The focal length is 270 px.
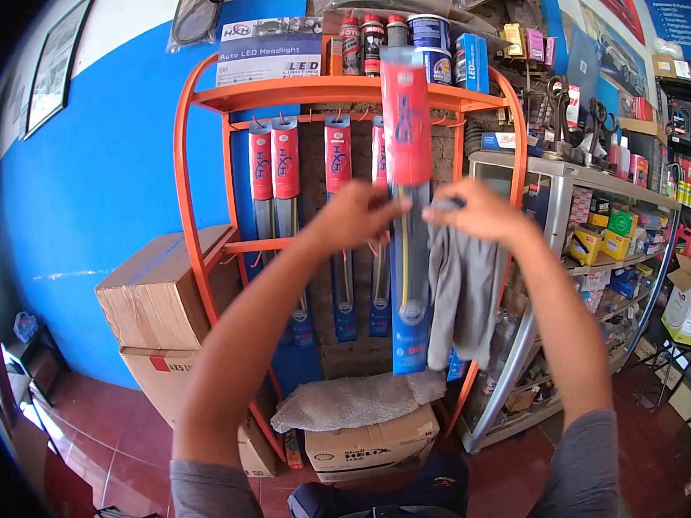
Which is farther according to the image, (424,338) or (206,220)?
(206,220)

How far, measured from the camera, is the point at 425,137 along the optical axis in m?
0.324

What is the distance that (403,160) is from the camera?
336 mm

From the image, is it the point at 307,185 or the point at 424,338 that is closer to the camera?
the point at 424,338

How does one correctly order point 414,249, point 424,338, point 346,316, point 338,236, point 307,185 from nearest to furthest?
point 338,236, point 414,249, point 424,338, point 307,185, point 346,316

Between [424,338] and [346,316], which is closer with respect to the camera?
[424,338]

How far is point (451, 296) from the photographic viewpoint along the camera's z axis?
0.381 m

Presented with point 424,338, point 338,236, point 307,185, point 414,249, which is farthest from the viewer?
point 307,185

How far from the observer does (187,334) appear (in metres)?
0.457

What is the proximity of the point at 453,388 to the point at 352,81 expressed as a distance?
1110 millimetres

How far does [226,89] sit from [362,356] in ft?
3.291

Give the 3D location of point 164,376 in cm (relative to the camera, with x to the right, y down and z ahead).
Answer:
(-42.4, 26.5, 46.3)

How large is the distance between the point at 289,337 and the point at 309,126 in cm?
65.9

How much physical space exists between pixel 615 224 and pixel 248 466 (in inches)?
61.21

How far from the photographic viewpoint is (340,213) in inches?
12.13

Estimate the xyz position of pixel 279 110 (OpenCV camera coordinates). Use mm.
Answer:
(-184, -391, 609)

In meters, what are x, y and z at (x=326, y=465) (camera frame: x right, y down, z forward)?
(-0.079, 0.657, 0.660)

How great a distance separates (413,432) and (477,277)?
22.31 inches

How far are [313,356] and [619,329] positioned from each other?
4.699 feet

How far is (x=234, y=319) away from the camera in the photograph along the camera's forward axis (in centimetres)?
23.9

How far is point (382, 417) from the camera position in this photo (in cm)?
66.8

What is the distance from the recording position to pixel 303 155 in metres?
0.711

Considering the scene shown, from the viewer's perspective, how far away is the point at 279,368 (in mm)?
953
